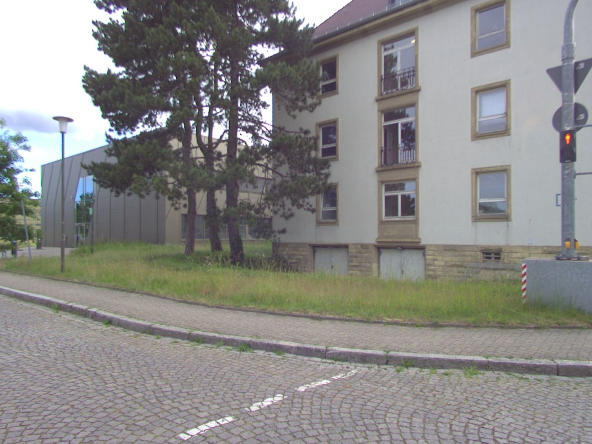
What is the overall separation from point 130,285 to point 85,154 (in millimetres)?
36973

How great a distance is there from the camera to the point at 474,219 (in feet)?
57.9

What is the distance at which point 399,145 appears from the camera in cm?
2013

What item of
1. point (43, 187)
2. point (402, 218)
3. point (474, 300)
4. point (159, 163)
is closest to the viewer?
point (474, 300)

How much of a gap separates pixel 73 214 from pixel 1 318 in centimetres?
4084

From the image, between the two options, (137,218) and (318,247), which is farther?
(137,218)

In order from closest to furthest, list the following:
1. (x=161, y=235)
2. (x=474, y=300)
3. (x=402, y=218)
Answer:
(x=474, y=300) → (x=402, y=218) → (x=161, y=235)

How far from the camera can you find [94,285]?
1151cm

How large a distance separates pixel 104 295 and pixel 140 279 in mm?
1909

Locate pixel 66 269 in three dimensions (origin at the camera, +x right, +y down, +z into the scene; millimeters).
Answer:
(-8124, 1639, 14234)

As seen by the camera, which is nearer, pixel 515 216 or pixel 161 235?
pixel 515 216

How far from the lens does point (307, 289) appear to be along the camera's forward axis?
8.49 m

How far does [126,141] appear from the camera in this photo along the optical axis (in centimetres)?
1814

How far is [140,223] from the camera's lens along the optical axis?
116ft

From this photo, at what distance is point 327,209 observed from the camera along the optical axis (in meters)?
22.7

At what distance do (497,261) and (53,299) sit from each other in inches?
638

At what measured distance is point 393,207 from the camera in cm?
2237

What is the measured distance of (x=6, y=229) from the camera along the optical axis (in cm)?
2144

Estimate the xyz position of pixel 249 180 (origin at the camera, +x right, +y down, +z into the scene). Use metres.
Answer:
(-1.85, -1.60, 16.46)

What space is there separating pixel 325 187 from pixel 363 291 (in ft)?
34.0

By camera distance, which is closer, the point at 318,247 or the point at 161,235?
the point at 318,247

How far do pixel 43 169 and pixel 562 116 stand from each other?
55.4 meters

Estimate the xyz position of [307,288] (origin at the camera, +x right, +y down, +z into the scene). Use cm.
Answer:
(25, 137, 854)
